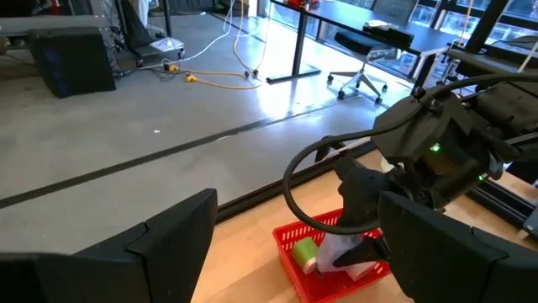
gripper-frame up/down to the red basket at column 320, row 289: Down 9.9 inches.
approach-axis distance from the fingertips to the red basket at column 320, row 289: 7.7 inches.
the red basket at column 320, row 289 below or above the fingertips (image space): Below.
